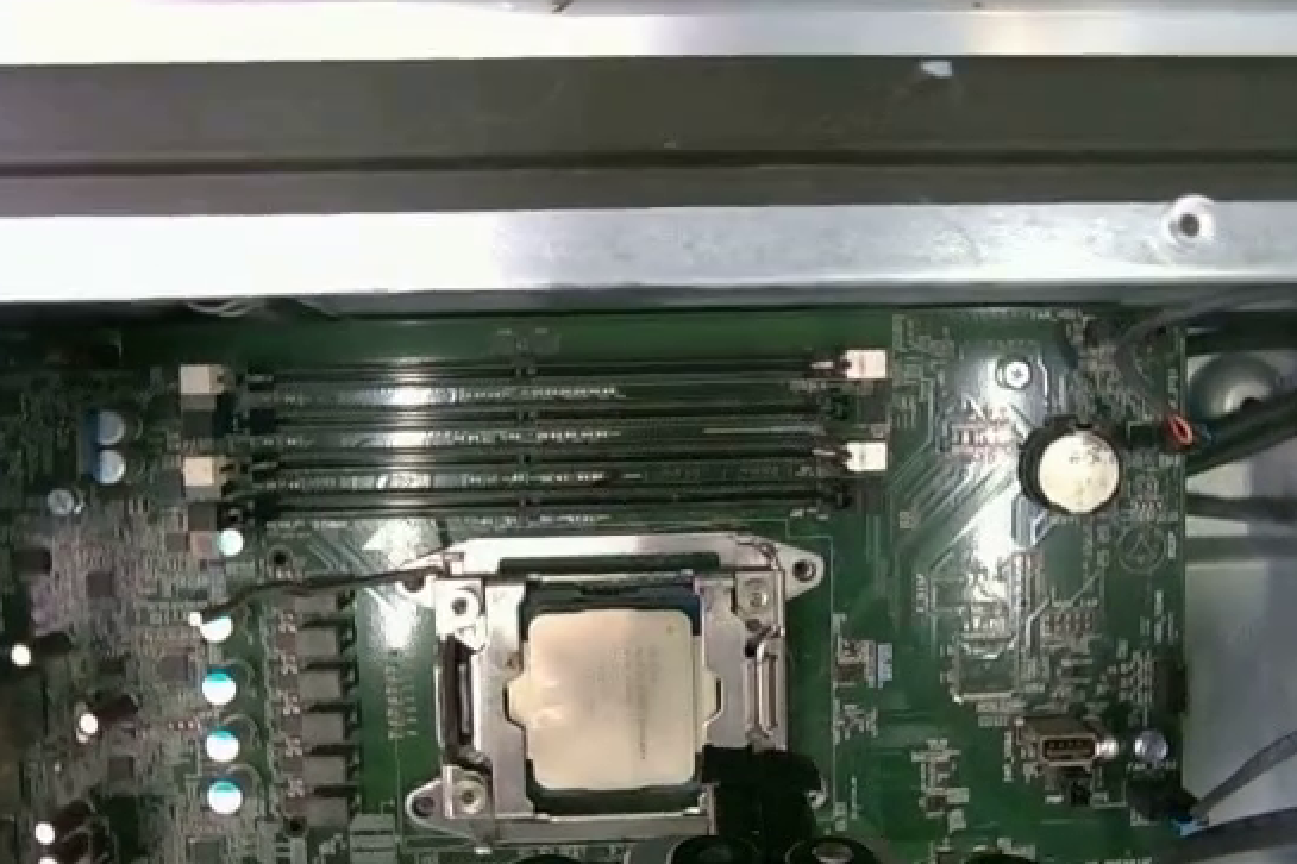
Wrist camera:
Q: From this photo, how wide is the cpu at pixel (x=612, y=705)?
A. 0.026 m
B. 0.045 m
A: B. 0.045 m
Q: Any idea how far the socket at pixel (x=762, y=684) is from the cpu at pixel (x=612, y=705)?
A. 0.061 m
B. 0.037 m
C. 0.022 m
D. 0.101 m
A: B. 0.037 m
